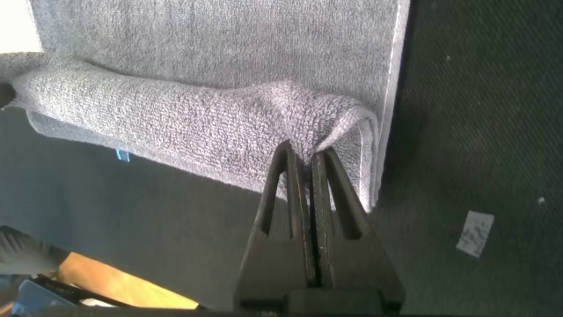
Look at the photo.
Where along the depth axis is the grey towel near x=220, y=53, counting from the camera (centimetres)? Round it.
21 centimetres
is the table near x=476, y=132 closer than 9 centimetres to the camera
No
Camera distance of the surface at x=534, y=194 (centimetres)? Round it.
16 centimetres
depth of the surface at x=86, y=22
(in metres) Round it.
0.25 metres
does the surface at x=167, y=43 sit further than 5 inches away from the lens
Yes
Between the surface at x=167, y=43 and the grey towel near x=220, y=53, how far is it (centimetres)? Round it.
5 centimetres
